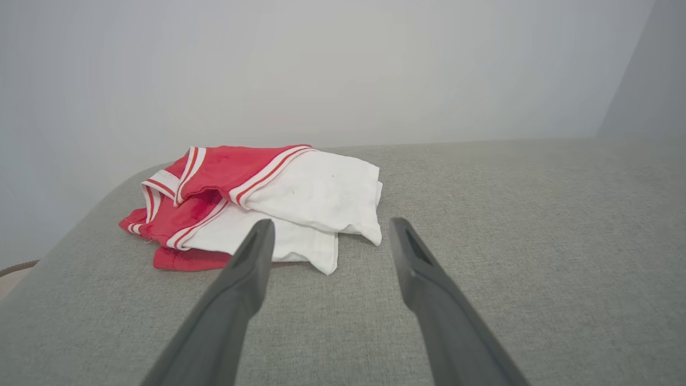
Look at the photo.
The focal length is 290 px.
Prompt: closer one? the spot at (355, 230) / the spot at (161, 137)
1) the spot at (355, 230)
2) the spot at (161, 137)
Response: 1

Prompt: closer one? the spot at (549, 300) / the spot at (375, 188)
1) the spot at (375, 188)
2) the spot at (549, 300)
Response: 2

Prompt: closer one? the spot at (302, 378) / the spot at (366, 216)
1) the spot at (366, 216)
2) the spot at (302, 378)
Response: 2

